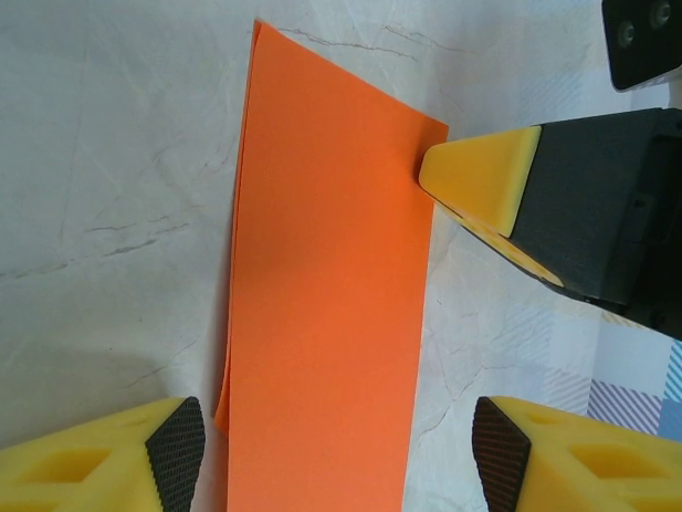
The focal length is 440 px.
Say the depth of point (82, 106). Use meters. It's 0.073 meters away.
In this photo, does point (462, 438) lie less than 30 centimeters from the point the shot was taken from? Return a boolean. true
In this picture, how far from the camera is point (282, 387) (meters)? Estimated at 0.120 meters.
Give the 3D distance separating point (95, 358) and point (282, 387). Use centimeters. It's about 5.2 centimeters.
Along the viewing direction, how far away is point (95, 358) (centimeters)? Roughly 8.0 centimeters from the viewpoint.
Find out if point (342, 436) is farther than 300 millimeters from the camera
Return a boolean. false
